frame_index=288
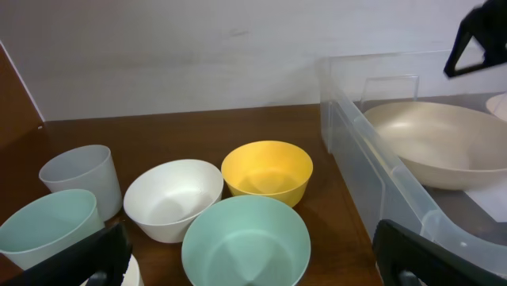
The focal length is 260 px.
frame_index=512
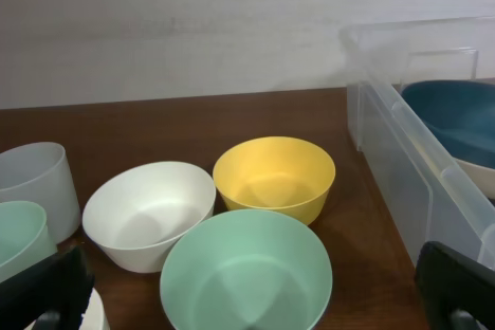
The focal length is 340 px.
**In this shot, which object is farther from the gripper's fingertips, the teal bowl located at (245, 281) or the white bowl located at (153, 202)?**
white bowl

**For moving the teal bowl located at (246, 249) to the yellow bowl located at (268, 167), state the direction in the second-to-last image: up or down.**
up

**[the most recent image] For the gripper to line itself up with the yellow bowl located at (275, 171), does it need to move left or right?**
right

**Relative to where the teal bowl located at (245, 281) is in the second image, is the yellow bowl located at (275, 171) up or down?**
up

